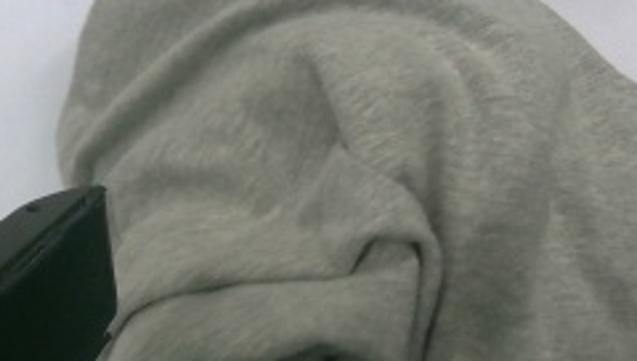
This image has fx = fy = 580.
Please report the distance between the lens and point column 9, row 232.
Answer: Approx. 7.6 centimeters.
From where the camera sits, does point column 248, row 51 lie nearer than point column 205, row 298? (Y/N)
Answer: N.
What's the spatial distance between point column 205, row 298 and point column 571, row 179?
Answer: Approx. 9.1 centimeters.
